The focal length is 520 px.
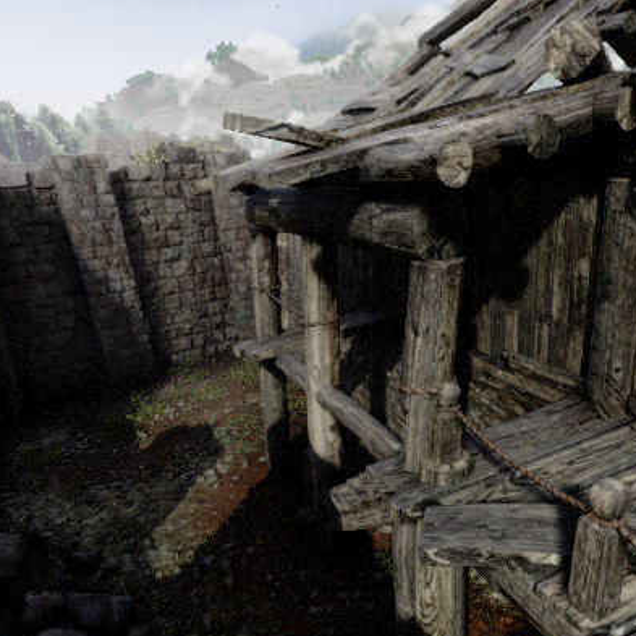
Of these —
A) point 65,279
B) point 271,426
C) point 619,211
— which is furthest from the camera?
point 65,279

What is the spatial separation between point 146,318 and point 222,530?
30.9ft

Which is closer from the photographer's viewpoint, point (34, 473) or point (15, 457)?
point (34, 473)

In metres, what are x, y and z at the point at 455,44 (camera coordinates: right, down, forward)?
(2.37, -4.64, 8.83)

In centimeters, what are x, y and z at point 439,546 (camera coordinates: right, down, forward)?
(83, 156, 342)

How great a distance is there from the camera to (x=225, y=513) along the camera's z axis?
27.8 ft

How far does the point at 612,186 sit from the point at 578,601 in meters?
3.59

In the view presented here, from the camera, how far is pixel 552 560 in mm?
3166

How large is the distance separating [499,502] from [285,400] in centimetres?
542

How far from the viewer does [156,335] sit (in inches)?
644

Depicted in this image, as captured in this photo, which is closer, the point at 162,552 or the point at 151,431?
the point at 162,552

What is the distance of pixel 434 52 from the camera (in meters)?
14.1

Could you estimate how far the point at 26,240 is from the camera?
46.1 ft

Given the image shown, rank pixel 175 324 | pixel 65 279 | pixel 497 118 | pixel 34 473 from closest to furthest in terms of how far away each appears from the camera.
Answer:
pixel 497 118 → pixel 34 473 → pixel 65 279 → pixel 175 324

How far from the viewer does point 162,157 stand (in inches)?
1219

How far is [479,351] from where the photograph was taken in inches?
268

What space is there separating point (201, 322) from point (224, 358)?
5.18 feet

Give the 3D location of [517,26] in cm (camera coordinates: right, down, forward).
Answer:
(293, -424, 751)

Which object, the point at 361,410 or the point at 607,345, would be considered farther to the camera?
the point at 361,410

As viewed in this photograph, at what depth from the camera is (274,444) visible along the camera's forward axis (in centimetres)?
897

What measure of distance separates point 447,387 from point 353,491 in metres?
1.96

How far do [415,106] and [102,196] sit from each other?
9.83m

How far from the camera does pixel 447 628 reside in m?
4.45
